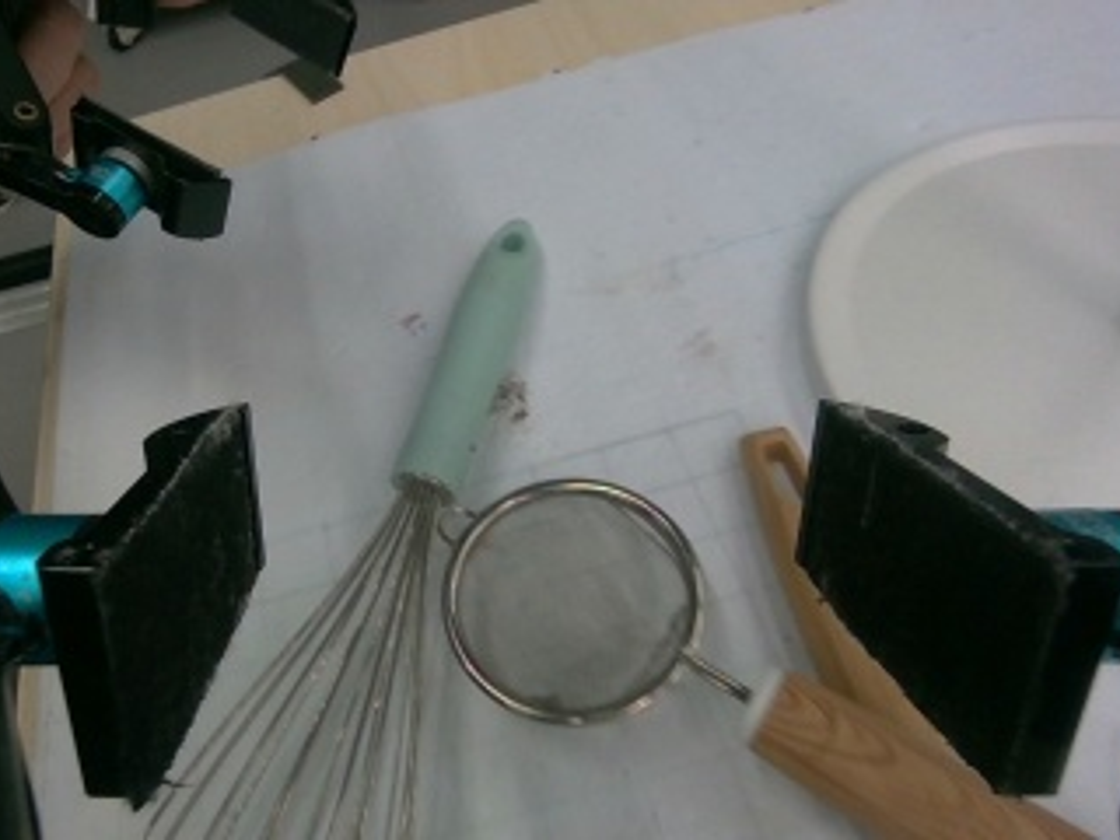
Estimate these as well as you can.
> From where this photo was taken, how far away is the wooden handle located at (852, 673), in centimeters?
19.0
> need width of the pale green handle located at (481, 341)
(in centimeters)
2.4
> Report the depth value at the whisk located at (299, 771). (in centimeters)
21.3
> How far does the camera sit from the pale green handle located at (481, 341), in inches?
10.1
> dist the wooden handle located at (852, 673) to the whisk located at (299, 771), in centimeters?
15.0
